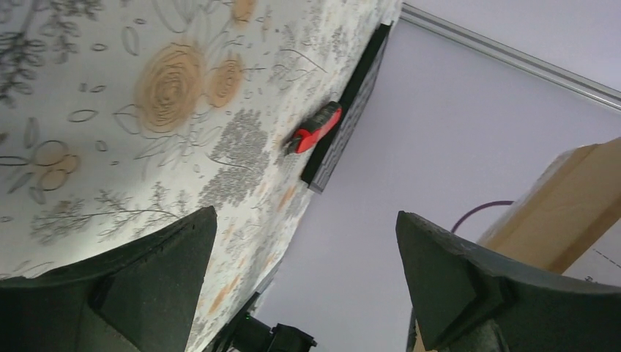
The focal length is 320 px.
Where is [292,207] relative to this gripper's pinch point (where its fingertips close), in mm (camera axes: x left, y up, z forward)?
(35, -35, 459)

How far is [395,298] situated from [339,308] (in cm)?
16.2

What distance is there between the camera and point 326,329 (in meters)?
0.912

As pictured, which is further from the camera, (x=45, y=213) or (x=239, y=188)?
(x=239, y=188)

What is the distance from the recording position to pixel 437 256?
0.343 ft

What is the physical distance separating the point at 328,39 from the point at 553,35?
66.5cm

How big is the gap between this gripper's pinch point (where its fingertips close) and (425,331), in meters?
0.067

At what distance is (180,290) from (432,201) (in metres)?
0.815

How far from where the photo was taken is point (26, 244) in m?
0.099

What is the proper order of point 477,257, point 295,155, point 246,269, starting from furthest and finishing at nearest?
1. point 246,269
2. point 295,155
3. point 477,257

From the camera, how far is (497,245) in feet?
0.661

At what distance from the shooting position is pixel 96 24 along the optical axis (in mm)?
87

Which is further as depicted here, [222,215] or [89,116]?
[222,215]

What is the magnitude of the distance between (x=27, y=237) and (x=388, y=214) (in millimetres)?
818

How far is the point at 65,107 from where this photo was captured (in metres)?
0.090

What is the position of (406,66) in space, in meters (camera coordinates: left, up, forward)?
(-0.245, 0.294, 0.818)

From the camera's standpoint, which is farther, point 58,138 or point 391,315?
point 391,315

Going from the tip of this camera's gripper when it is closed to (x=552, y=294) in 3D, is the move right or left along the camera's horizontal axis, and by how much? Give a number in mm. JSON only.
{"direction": "right", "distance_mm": 46}

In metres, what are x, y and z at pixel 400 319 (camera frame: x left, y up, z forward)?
(-0.246, -0.390, 0.873)

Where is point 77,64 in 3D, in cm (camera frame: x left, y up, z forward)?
(6.6, 3.2, 8.7)

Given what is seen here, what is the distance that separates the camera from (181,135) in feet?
0.494

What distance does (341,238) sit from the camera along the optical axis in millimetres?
881

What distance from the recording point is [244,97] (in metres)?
0.194

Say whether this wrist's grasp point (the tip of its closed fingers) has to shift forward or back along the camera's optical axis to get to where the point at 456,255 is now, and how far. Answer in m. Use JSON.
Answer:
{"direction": "back", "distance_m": 0.057}

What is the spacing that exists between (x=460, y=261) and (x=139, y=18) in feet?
0.402

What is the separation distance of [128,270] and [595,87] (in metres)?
1.013

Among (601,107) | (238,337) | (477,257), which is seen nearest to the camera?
(477,257)
